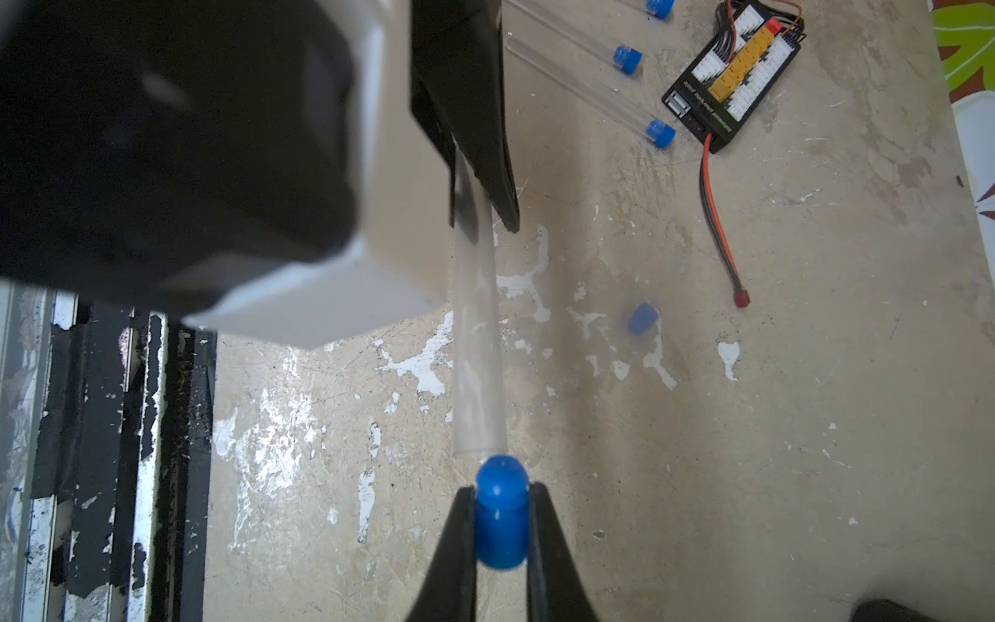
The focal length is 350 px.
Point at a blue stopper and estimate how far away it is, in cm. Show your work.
Position in the image: (502, 478)
Edge pixels: (475, 512), (527, 512)
Size in pixels = 527 - 475 = 52 px
True size ≈ 1.3 cm
Depth = focal length × true size / size in pixels = 350 × 1.3 / 52 = 8.8 cm
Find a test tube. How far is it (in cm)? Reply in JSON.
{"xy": [592, 92], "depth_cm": 29.8}
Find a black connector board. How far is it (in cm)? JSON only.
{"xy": [706, 117], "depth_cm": 29.5}
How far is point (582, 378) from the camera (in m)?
0.263
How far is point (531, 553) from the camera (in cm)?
7.1
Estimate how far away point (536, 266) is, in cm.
26.8
